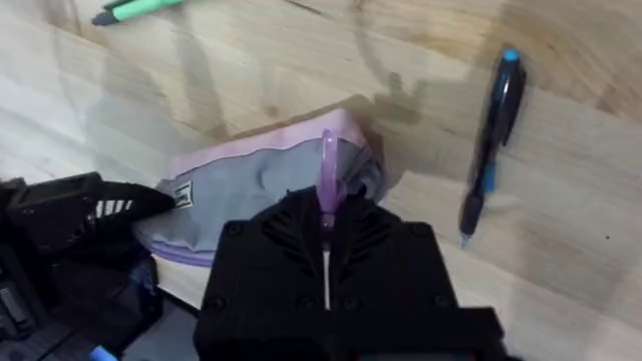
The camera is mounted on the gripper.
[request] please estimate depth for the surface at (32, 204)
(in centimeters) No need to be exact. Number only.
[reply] 25
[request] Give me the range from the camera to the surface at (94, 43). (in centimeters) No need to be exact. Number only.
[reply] 33
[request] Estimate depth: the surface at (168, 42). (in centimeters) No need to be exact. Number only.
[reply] 30
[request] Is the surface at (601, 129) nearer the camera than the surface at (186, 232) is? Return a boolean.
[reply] true
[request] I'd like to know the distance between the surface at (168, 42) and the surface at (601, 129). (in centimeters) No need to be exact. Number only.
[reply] 31
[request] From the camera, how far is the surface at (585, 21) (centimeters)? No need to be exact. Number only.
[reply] 18
